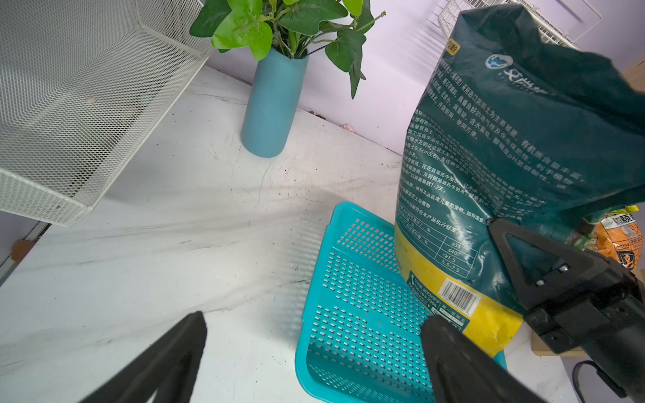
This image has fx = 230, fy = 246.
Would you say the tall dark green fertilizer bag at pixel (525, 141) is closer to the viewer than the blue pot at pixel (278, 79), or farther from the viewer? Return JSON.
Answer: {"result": "closer"}
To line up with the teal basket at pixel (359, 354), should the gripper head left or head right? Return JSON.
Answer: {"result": "right"}
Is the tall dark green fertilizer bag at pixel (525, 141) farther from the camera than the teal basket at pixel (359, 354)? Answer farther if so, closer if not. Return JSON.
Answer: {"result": "closer"}
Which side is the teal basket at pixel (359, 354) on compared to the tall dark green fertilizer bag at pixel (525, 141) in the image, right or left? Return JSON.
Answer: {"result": "left"}
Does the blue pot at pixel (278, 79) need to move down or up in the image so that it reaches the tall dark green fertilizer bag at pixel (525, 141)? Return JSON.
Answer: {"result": "down"}
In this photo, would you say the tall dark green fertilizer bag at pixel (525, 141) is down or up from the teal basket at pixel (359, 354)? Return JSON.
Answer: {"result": "up"}
